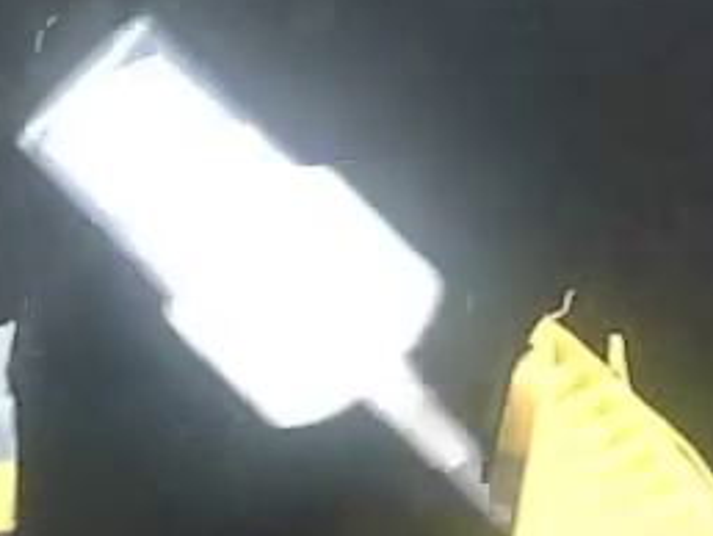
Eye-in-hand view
Can you tell how far the spot at (316,454) is from the camera? No need to be exact.
15 centimetres
How far back from the lens is the spot at (421,476)? No need to be exact.
16 centimetres
Find the depth of the spot at (252,48). No need to be exact.
14 centimetres
Estimate depth: the spot at (634,37). No need to be exact.
16 centimetres
Give the depth of the spot at (476,506) relative to the camera. No need to be exact.
16 centimetres
Range to the spot at (310,297)? No need to be exact.
15 centimetres
